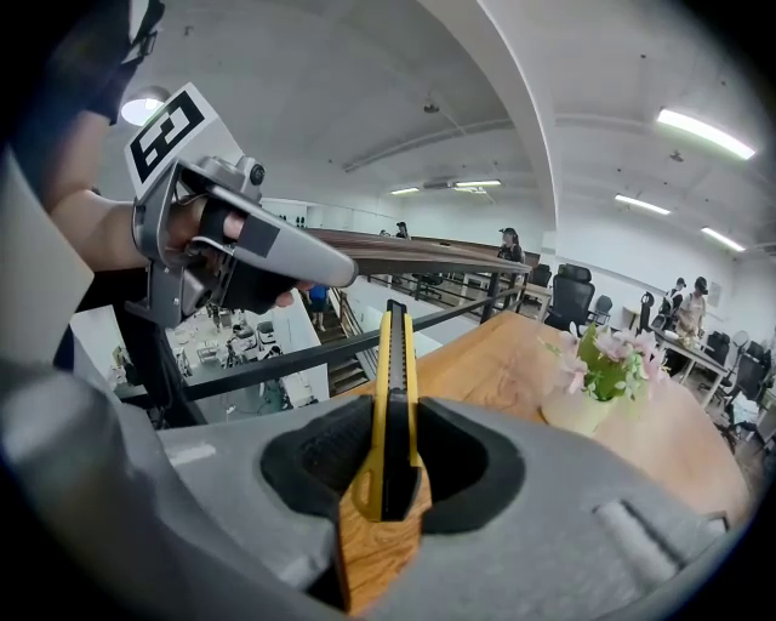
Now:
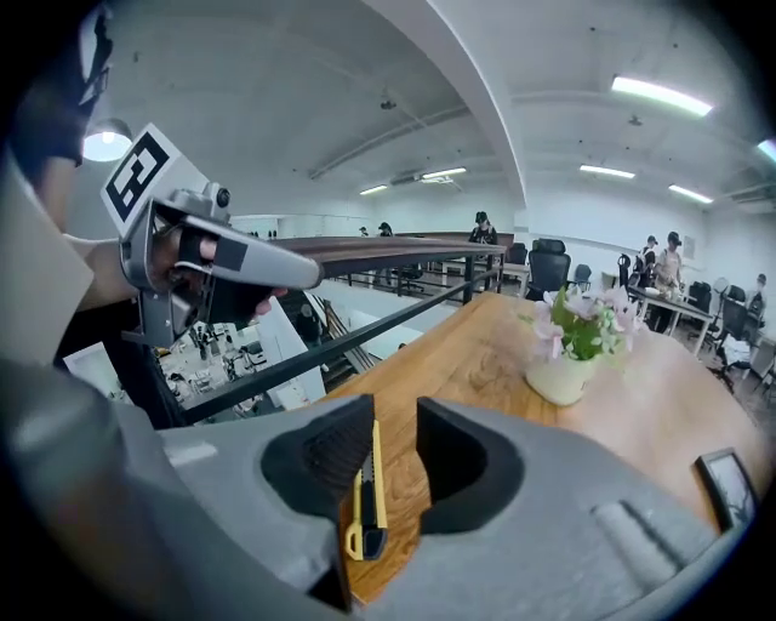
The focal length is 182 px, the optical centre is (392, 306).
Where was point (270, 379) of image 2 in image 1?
[280, 368]
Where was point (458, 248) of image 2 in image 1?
[485, 262]
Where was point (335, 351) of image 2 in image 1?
[347, 350]
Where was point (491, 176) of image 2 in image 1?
[525, 193]
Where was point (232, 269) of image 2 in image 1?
[257, 254]
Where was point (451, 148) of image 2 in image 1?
[488, 159]
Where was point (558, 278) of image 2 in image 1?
[579, 307]
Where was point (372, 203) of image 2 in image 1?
[402, 203]
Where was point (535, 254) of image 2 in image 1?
[559, 278]
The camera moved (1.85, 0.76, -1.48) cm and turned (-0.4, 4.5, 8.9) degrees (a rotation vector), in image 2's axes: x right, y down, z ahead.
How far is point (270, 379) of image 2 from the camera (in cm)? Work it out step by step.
In image 1: (280, 368)
Lens distortion: too large to triangulate
Depth by eye ≈ 28.5 cm
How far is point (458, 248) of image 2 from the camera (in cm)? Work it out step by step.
In image 1: (485, 262)
Lens distortion: too large to triangulate
Depth by eye ≈ 78.5 cm
